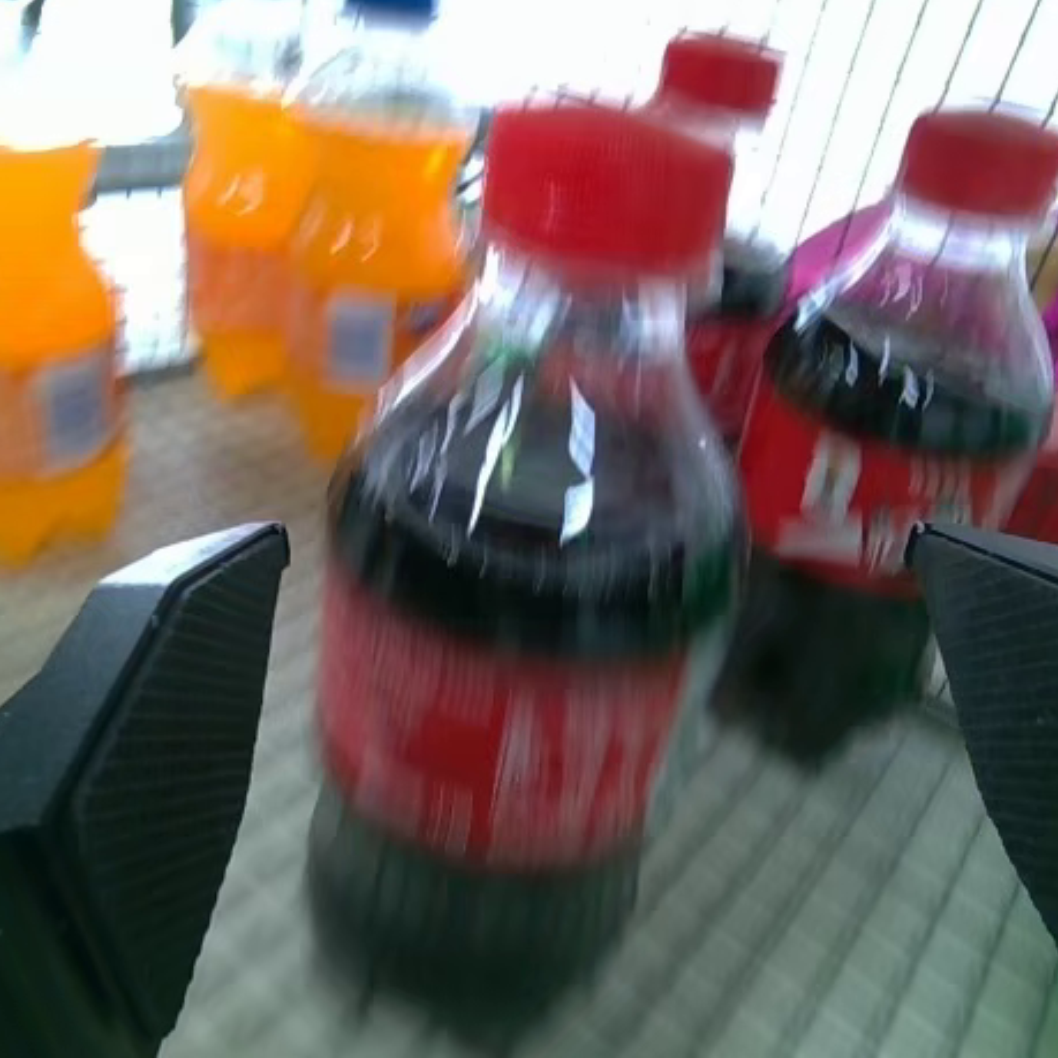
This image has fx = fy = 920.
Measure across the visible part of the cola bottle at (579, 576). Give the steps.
Physical size ≈ 6.0 cm
Edge pixels: (329, 516), (725, 612)
Size in pixels = √((725 - 329)² + (612 - 516)²) = 407 px
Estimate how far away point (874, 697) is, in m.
0.231
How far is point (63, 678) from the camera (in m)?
0.067
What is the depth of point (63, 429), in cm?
24.7
